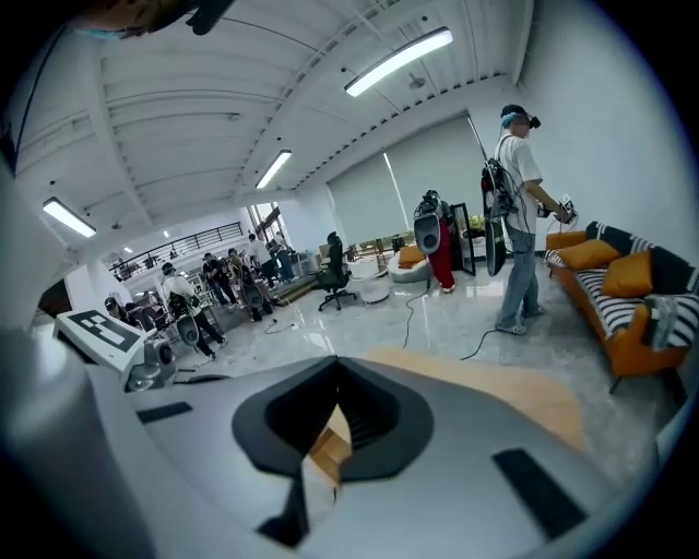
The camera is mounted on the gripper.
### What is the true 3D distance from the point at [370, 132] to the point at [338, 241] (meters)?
2.286 m

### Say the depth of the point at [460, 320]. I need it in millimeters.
1342 mm

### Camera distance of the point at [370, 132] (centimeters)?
247.4 cm

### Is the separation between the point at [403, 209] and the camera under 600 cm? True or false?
true

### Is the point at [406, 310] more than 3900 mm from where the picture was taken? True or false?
false

